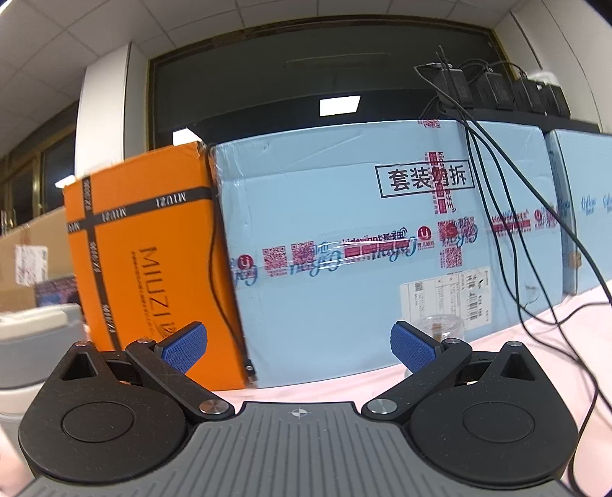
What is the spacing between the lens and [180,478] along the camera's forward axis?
0.034 metres

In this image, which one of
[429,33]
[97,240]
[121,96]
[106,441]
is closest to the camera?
[106,441]

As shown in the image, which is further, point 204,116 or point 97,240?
point 204,116

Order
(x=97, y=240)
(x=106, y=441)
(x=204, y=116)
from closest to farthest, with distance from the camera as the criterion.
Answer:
(x=106, y=441)
(x=97, y=240)
(x=204, y=116)

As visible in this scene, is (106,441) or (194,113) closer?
(106,441)

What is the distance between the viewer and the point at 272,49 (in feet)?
6.863

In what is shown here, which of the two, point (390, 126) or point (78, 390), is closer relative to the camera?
point (78, 390)

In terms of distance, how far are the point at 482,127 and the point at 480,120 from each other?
0.224ft

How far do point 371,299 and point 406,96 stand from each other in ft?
11.919

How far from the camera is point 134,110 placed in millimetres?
1683

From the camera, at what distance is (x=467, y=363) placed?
0.076 m

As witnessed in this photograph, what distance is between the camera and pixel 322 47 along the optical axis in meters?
2.153

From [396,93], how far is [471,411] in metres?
3.819

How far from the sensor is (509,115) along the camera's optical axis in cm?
30.8

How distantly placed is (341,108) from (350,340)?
3395 mm

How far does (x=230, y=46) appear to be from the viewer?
191.7cm

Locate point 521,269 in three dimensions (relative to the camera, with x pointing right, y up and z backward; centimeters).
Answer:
(30.3, -1.8, -30.2)

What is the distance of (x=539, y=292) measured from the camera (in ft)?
0.992

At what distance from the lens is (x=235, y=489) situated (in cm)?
3.4

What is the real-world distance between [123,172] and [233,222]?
5.91 inches

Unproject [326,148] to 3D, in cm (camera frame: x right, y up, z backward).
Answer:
(3.0, 11.8, -29.8)

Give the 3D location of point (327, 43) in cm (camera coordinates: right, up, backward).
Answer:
(27.3, 196.0, -209.3)

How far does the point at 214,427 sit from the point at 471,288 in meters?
0.345
